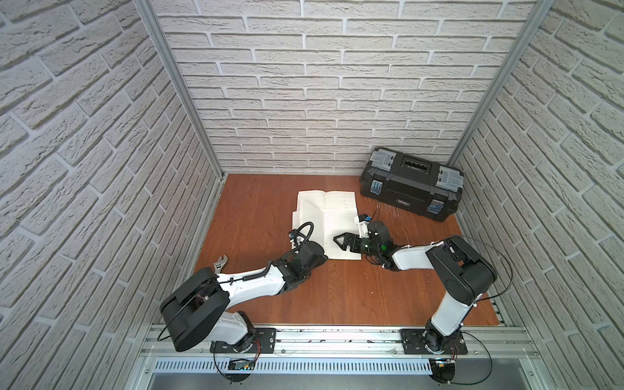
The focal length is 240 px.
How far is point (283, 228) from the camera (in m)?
1.024
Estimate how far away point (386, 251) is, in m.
0.771
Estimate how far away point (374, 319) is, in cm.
80.4
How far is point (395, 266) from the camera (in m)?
0.709
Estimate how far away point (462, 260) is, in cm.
55.6
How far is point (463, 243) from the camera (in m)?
0.537
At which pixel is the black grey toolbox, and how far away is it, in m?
(429, 190), 0.946 m
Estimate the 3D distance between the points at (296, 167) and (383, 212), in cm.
50.1
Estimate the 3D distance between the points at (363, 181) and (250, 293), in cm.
69.6
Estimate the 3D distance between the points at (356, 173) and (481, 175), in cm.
55.6
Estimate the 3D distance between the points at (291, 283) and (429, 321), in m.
0.411
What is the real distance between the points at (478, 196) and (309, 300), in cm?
82.2
